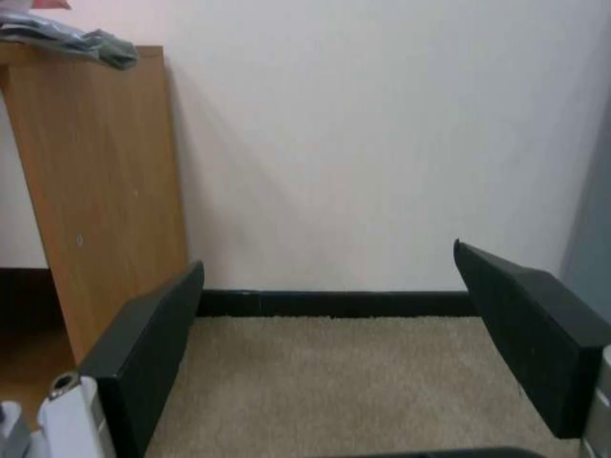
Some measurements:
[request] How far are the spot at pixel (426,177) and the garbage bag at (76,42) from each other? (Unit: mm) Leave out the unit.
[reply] 570
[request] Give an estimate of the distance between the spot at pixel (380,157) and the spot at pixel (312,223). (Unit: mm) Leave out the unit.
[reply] 171
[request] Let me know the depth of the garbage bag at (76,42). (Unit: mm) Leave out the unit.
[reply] 273
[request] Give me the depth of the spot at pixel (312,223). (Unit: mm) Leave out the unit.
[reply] 654
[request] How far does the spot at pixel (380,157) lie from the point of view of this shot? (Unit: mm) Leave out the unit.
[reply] 611
